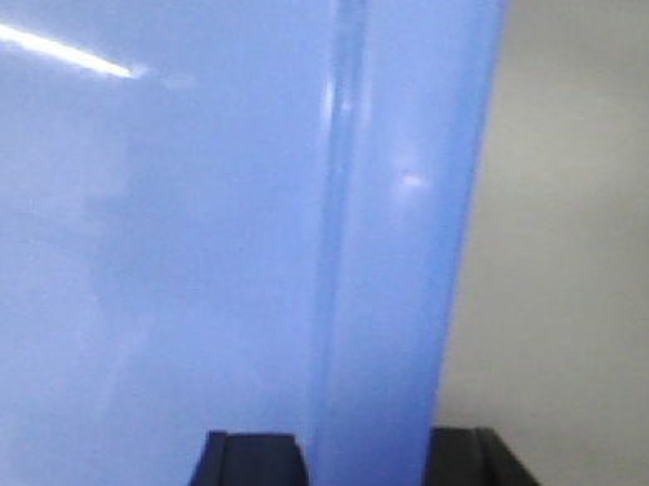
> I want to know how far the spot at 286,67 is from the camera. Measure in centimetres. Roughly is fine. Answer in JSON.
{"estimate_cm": 16}
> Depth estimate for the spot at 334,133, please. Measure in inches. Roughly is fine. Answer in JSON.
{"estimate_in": 7}
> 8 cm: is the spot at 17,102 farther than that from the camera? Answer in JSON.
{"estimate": true}
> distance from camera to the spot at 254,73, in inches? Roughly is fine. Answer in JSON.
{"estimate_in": 7}
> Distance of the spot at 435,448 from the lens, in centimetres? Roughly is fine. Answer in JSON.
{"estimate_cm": 10}
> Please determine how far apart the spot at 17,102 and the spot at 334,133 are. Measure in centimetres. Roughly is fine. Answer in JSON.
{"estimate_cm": 6}
